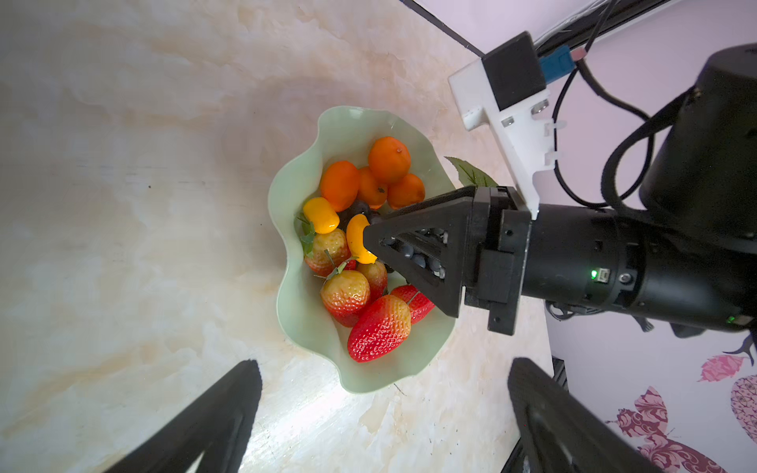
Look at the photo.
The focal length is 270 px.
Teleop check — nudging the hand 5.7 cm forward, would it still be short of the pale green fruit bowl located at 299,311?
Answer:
Yes.
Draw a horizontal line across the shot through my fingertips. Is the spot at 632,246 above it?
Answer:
Yes.
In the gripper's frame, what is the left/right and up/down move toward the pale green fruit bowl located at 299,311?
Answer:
Move the gripper 5.7 cm to the left and 4.6 cm down.
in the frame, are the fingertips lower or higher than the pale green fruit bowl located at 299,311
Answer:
The fingertips are lower in the frame.
